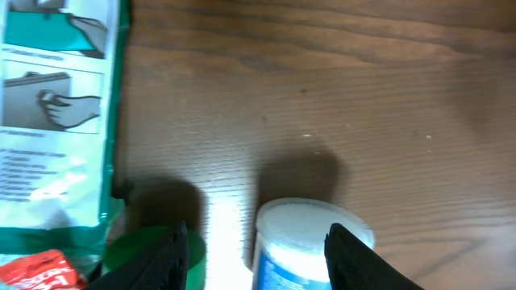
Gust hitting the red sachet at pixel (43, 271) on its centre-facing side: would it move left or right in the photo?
Left.
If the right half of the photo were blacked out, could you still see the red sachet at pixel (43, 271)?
Yes.
